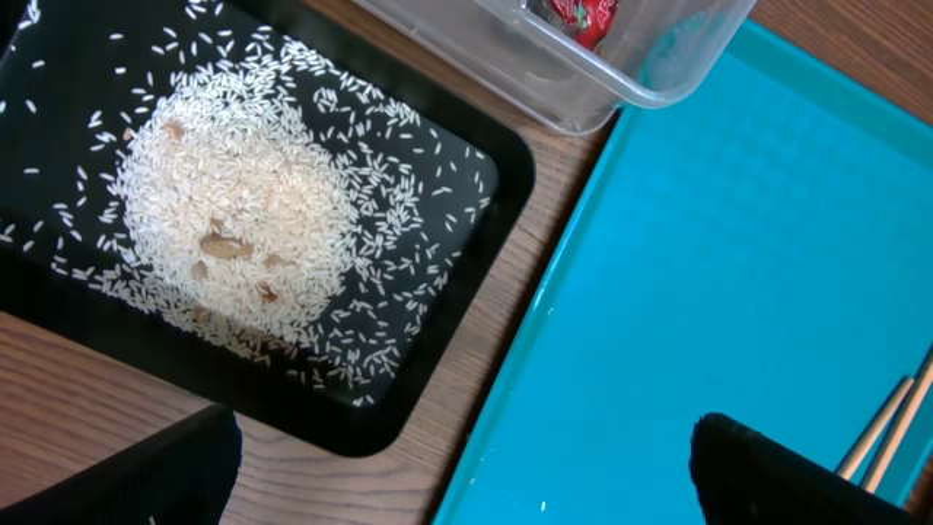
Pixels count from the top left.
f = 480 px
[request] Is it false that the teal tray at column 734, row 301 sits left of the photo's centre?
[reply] Yes
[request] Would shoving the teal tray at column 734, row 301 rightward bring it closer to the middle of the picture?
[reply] No
